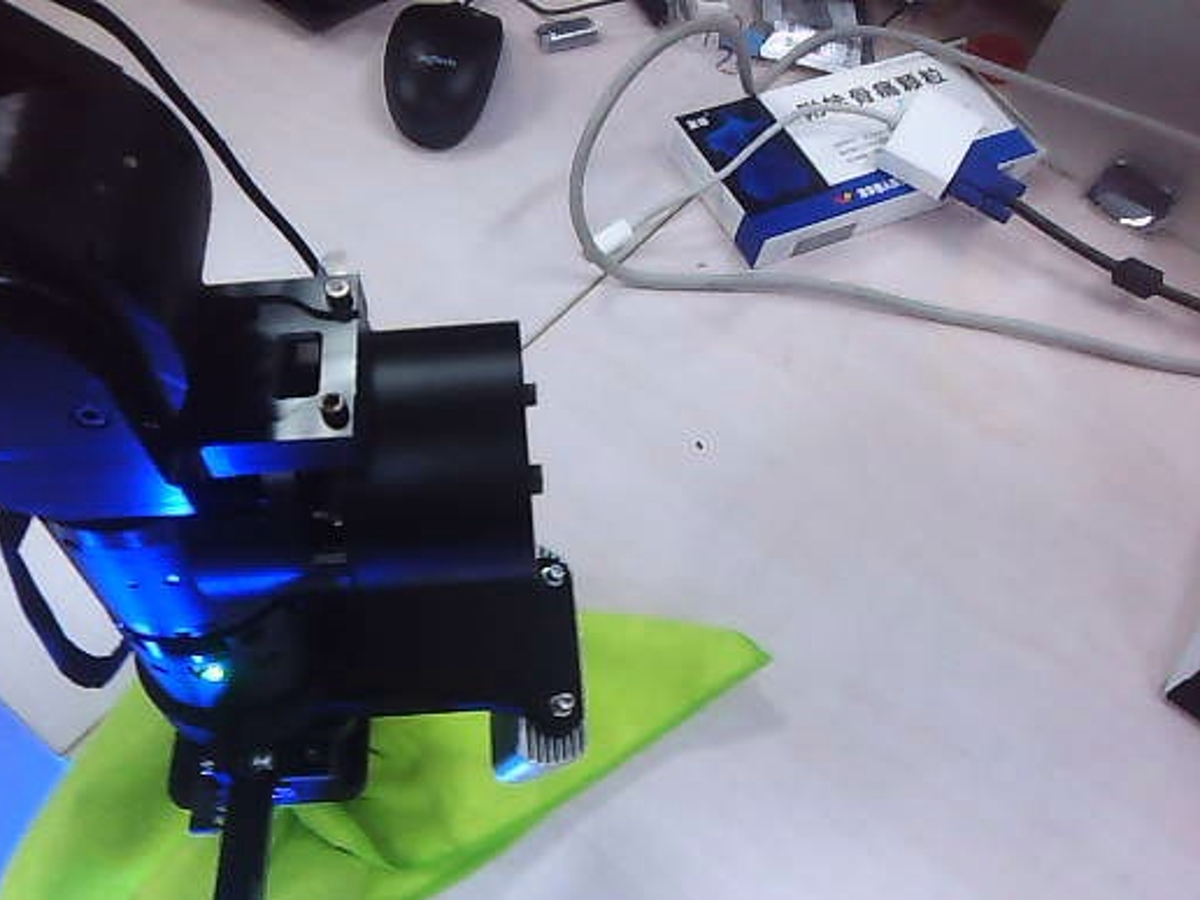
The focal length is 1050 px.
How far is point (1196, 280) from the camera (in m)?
0.59
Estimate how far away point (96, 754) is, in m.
0.38
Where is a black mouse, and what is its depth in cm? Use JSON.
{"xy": [440, 59], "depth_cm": 56.7}
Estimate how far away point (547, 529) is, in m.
0.47
